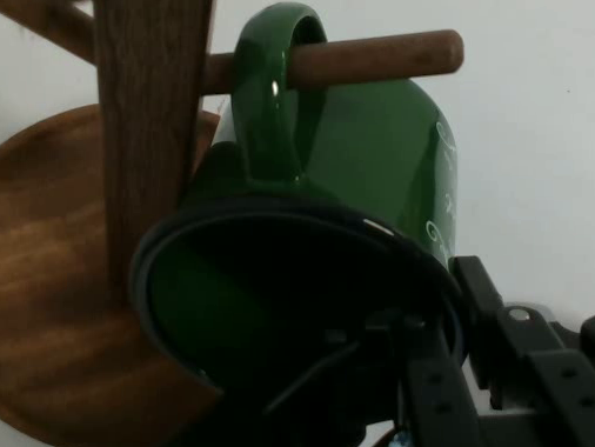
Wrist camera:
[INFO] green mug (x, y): <340, 169>
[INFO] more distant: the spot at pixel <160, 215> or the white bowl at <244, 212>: Not in the image.
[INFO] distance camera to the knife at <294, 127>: Not found.
